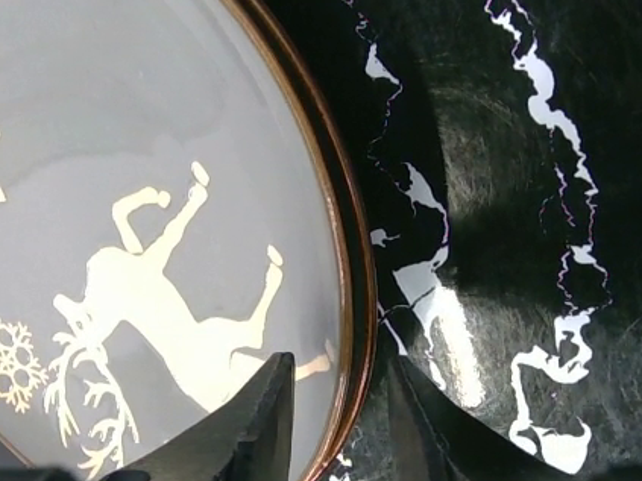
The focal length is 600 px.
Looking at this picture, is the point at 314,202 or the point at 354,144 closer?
the point at 314,202

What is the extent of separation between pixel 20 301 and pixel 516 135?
0.19m

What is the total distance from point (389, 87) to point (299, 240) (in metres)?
0.05

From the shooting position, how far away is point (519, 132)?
145mm

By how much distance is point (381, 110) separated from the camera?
16.1 cm

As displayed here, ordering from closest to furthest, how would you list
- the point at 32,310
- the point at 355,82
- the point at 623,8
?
the point at 623,8 → the point at 355,82 → the point at 32,310

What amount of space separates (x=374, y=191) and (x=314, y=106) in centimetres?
4.2

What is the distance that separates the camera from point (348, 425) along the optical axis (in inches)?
6.39

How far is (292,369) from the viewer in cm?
13.8

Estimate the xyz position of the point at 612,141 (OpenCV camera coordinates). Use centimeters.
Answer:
(6.7, -2.3, 13.6)

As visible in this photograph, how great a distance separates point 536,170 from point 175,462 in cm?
10.9

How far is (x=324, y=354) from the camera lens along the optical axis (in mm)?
157

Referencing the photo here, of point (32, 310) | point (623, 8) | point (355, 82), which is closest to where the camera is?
point (623, 8)

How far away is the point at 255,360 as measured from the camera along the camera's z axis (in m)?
0.18

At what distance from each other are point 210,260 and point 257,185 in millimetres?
33

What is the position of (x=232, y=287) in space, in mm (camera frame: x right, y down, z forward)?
(-26, 14, 176)

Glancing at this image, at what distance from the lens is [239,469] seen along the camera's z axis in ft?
0.26

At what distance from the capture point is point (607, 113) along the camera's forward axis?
0.14 meters

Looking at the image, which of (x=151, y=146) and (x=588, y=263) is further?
(x=151, y=146)

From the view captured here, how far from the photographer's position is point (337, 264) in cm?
14.3

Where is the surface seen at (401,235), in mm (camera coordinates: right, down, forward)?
(23, -1, 169)

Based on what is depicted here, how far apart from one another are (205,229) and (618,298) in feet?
0.37
